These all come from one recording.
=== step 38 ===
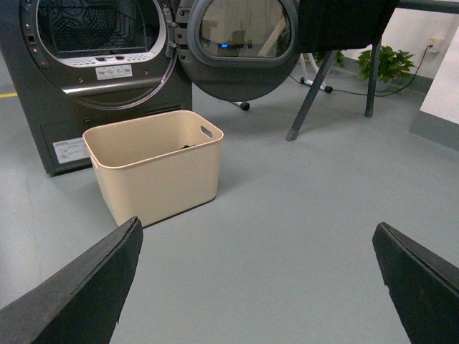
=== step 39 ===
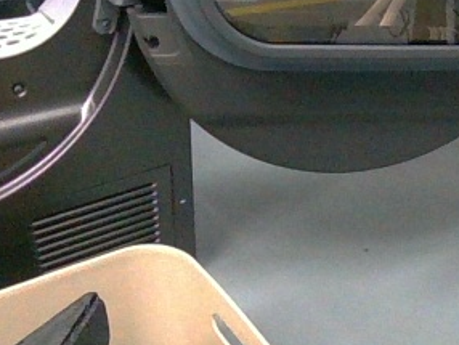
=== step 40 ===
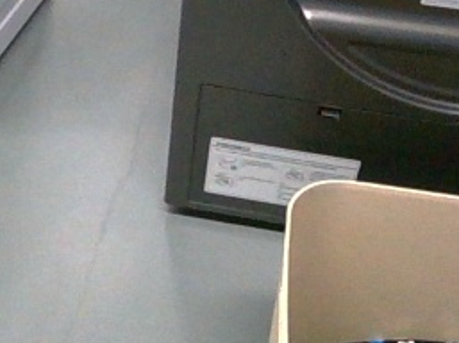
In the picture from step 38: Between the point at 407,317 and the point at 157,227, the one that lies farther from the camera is the point at 157,227.
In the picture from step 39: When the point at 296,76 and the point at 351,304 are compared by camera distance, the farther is the point at 351,304.
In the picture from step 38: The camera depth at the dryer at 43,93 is 35.1 in.
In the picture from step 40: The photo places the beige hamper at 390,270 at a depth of 26.1 in.
